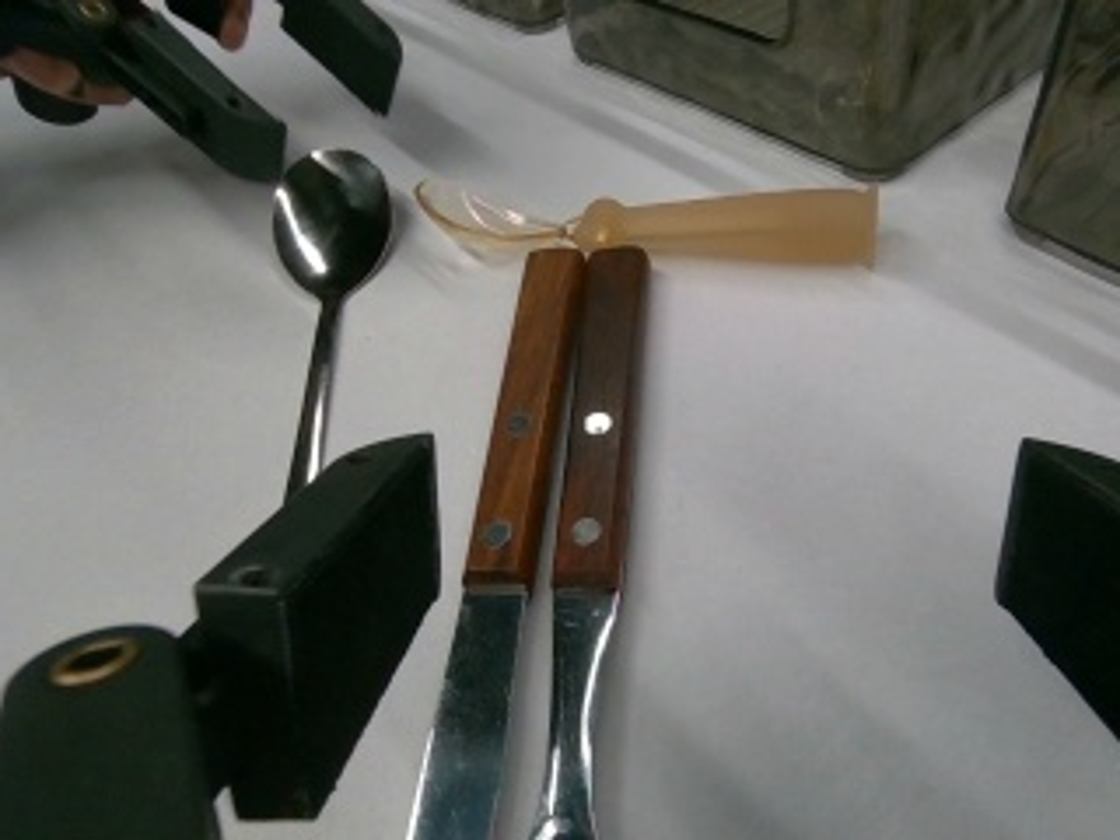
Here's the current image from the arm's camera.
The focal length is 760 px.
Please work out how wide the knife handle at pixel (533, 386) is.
About 1.5 centimeters

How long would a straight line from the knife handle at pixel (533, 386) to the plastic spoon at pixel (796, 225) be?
About 7.9 centimeters

